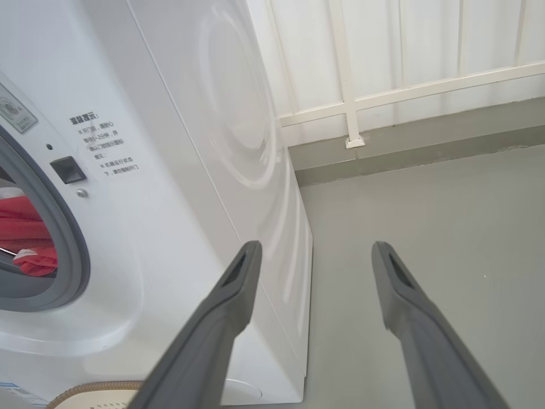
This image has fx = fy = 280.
In this image, the depth of the point at (535, 211) is roughly 25 inches.
Looking at the point at (386, 371) and the point at (204, 161), the one further back is the point at (386, 371).
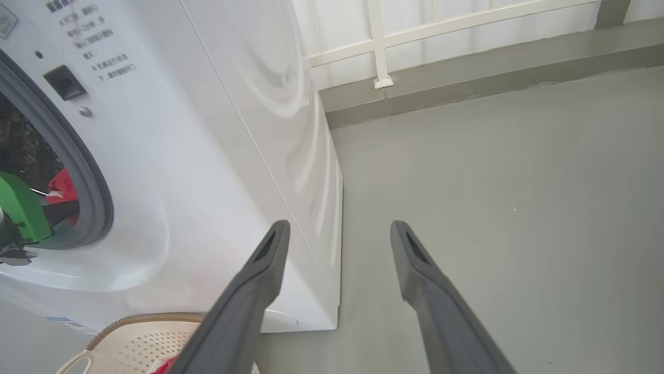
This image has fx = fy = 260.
In this image, the depth of the point at (492, 75) is roughly 34 inches.
Looking at the point at (46, 268) and the point at (438, 113), the one further back is the point at (438, 113).
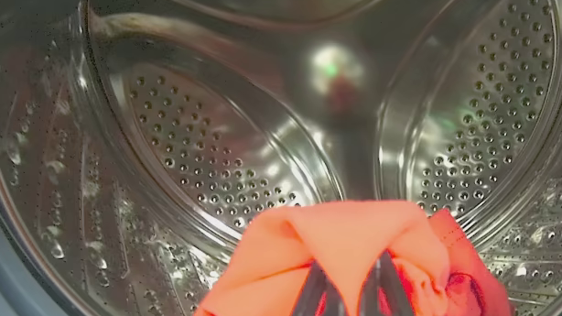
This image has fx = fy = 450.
In this image, the depth of the point at (246, 132) is roughly 19 inches.
Looking at the point at (472, 43) and the point at (11, 301), the one further back is the point at (472, 43).
